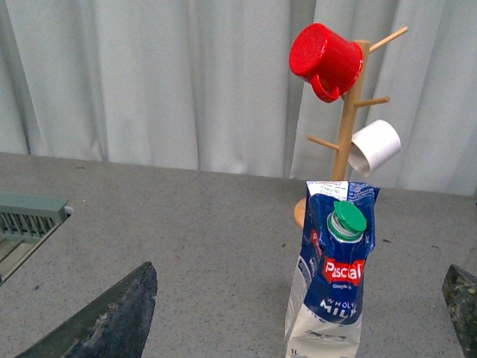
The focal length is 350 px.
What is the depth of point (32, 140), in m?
0.754
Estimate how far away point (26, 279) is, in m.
0.456
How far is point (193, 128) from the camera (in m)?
0.694
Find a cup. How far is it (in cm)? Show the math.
Pixel: (328, 60)
Opposite edges: (300, 34), (352, 84)
Apparent size = √((352 − 300)² + (84 − 34)²) = 72 px
Actual size ≈ 9.1 cm
Distance from the camera = focal length × actual size / apparent size = 350 × 9.1 / 72 = 44.2 cm
